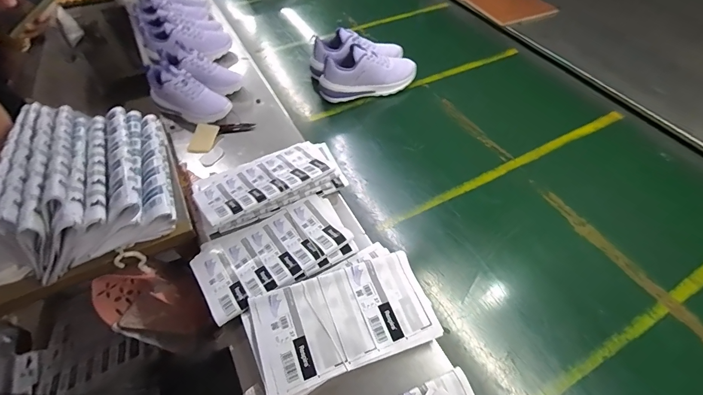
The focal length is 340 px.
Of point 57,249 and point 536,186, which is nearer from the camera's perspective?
point 57,249

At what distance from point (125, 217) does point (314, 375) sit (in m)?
0.349

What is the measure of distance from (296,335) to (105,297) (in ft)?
1.408

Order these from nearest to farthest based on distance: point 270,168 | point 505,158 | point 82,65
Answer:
1. point 270,168
2. point 505,158
3. point 82,65

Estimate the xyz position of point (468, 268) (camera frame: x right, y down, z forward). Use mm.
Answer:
(204, 125, 601)

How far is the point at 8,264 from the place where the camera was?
51.2 centimetres

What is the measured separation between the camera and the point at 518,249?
62.0 cm

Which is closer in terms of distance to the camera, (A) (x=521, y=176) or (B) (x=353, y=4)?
(A) (x=521, y=176)

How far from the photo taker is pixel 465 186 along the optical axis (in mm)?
708

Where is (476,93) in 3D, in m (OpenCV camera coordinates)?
(0.362, -0.300, 0.992)

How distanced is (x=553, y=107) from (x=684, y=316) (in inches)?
23.22

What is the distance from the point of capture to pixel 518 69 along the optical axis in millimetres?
988

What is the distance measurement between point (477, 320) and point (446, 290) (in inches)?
2.50

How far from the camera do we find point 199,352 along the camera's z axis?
88.3 centimetres

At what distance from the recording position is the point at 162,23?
894 millimetres

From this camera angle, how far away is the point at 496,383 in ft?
1.606

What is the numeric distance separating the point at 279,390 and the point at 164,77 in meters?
0.674

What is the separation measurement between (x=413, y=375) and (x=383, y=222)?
273 mm

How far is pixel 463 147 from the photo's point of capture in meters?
0.805

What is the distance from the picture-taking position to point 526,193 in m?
0.693

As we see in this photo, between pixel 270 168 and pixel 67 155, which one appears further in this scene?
pixel 270 168

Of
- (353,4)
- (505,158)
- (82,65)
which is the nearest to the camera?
(505,158)

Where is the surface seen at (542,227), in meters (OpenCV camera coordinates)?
(0.359, 0.056, 0.644)
